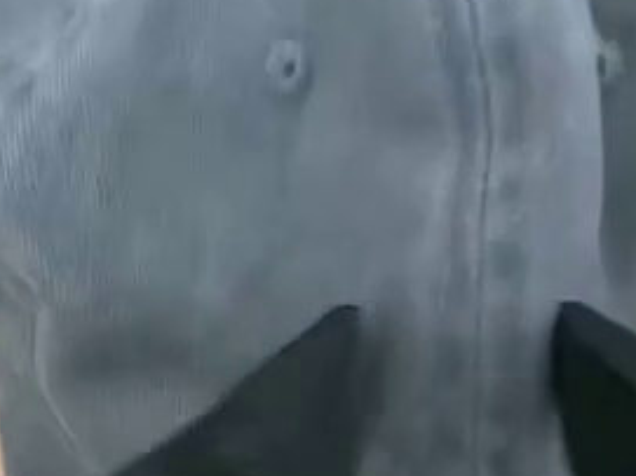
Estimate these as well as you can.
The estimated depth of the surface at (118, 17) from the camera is 10.2cm.
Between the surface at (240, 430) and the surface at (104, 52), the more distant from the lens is the surface at (104, 52).
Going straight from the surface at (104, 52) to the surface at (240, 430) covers 5.7cm.
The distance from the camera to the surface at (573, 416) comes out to 9.3cm.
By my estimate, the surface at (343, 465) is 8.7cm from the camera.
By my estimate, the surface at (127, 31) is 10.2cm from the camera.
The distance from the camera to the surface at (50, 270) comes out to 10.5cm.
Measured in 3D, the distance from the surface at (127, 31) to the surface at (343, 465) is 6.2cm.
